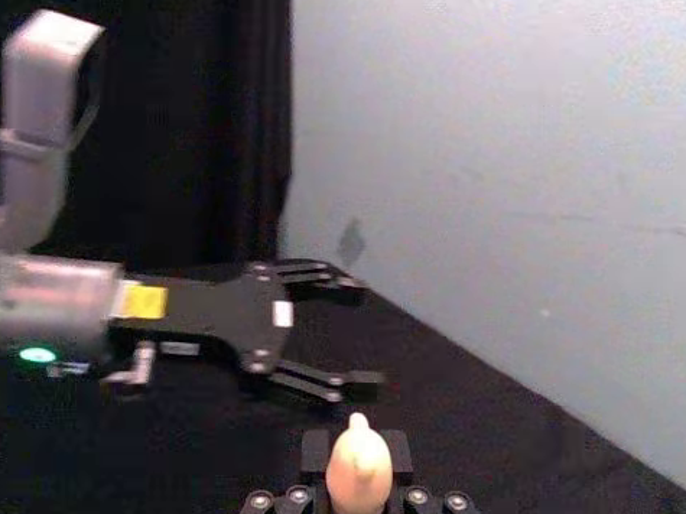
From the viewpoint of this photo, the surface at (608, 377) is 47.1 cm away.
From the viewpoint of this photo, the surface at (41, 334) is 28.5 cm away.
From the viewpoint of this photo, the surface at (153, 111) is 87.1 cm away.
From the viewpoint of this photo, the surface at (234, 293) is 32.9 cm away.
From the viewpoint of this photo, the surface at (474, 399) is 50.9 cm away.
